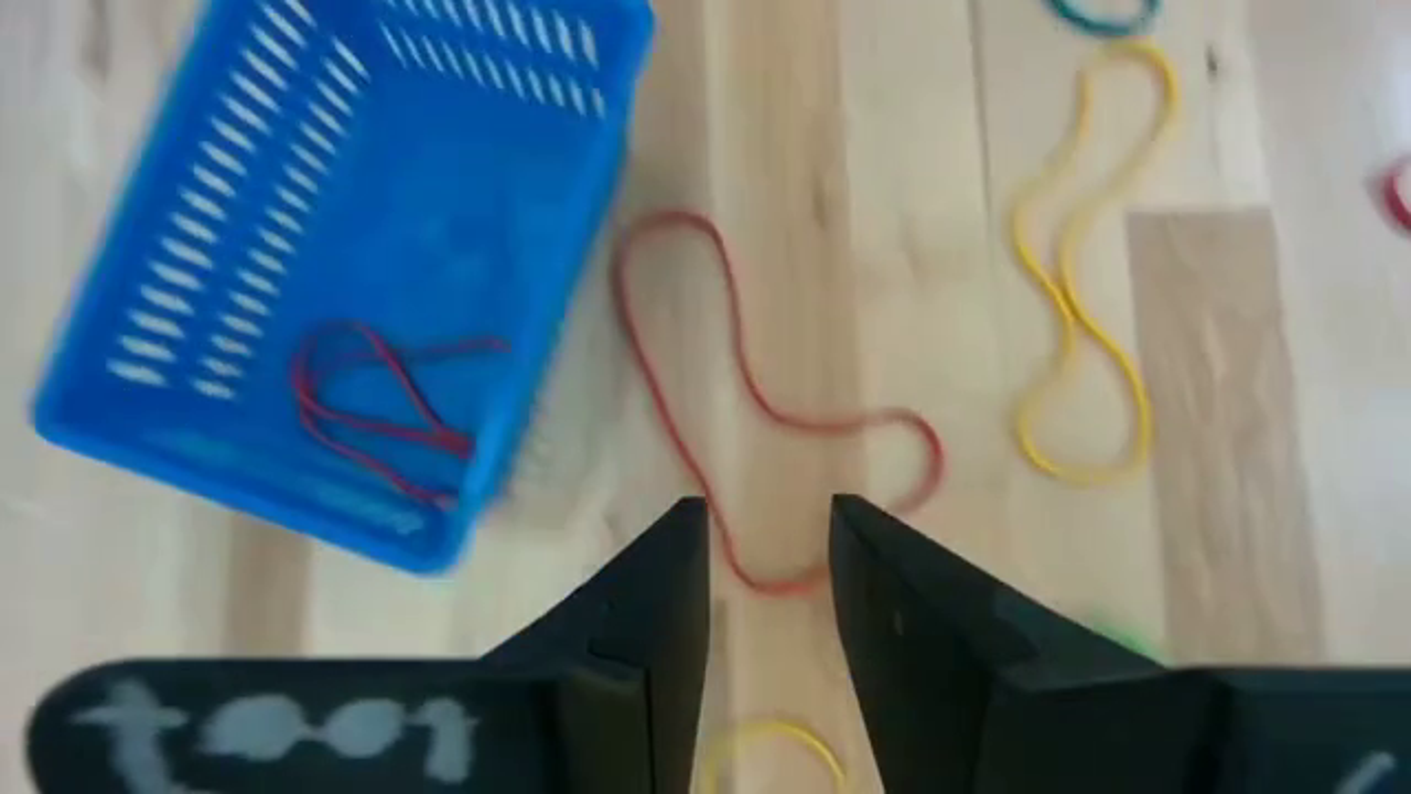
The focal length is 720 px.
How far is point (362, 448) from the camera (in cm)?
22.2
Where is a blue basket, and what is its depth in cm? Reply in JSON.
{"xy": [375, 179], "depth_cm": 23.5}
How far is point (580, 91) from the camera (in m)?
0.218
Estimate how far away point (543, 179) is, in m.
0.233
